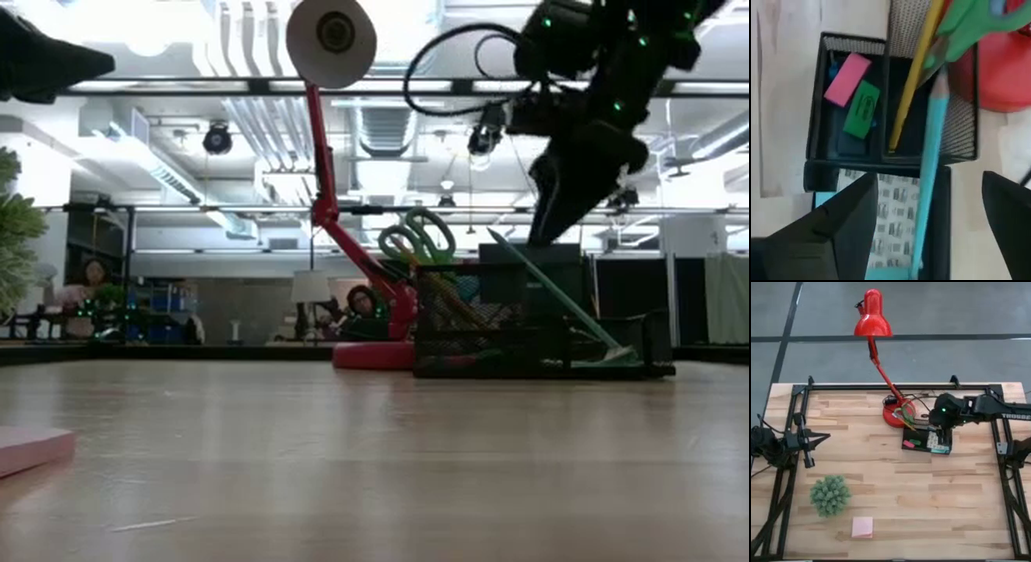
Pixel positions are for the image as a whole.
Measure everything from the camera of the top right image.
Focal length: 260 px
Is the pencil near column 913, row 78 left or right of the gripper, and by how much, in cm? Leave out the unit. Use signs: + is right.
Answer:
-1.0
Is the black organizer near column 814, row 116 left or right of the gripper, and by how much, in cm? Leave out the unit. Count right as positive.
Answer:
-8.9
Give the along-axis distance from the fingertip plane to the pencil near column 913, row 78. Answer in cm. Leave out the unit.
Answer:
8.5
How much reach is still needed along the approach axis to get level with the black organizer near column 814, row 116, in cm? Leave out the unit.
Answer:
9.8
